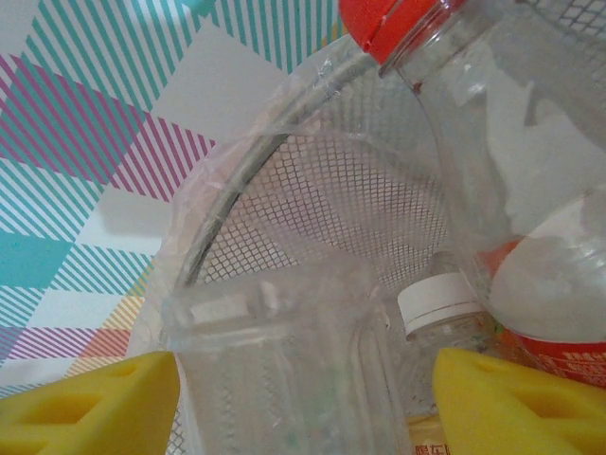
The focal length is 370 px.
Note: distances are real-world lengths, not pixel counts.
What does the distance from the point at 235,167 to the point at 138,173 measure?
0.238 meters

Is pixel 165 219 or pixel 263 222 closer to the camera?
pixel 263 222

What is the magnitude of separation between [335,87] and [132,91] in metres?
0.223

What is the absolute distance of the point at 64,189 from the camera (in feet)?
1.080

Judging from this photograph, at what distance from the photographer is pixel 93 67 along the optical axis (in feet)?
0.857

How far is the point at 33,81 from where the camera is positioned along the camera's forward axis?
25.5 centimetres

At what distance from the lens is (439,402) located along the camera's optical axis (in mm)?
91

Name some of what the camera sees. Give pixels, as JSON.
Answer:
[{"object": "red-capped clear bottle", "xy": [492, 124]}, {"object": "white-capped bottle", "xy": [436, 305]}]

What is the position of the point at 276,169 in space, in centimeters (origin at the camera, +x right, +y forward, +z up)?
(-0.9, 14.5, 2.3)

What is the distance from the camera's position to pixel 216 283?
0.525ft

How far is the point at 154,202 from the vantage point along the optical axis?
14.86 inches

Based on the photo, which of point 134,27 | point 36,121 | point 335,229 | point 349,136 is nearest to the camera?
point 349,136

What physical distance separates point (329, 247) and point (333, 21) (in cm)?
20.5

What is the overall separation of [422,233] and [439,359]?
12.6 centimetres

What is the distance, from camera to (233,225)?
0.508 feet

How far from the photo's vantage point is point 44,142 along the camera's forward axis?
0.290 m

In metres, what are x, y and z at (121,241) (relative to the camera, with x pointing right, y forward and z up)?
(-0.193, 0.404, -0.014)

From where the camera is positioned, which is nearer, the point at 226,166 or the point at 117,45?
the point at 226,166
